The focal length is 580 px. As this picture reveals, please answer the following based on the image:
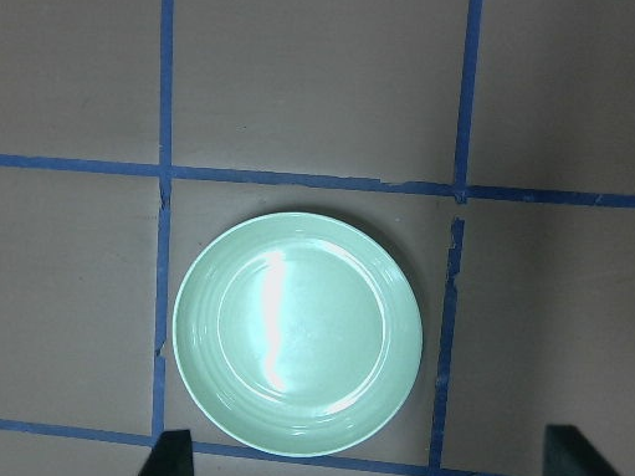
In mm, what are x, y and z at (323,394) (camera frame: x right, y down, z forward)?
(5, 134, 493)

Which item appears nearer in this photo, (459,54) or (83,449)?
(459,54)

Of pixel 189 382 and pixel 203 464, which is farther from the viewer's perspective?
pixel 203 464

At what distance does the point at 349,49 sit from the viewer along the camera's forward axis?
45.8 centimetres

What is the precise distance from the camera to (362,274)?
18.72 inches

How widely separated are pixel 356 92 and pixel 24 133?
0.285 m

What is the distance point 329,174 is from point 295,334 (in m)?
0.139

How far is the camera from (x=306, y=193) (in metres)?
0.477

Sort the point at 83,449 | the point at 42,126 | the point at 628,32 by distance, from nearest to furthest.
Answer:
the point at 628,32, the point at 42,126, the point at 83,449

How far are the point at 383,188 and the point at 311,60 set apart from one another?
0.118 metres

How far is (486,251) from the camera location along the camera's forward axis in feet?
1.537

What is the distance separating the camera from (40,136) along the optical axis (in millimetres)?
492

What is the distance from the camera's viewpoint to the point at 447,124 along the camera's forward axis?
45.8 centimetres

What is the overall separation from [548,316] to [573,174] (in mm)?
116

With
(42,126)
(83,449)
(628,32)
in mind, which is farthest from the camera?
(83,449)

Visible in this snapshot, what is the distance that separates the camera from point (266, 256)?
482mm

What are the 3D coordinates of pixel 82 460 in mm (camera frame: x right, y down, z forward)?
(-215, 204, 530)

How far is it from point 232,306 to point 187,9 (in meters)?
0.247

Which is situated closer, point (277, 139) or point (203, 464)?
point (277, 139)

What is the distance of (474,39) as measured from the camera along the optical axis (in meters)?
0.447

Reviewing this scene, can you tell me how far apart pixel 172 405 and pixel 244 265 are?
14.7 cm

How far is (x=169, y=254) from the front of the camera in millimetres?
495

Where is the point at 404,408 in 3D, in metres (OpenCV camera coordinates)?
(0.074, 0.145, 0.493)
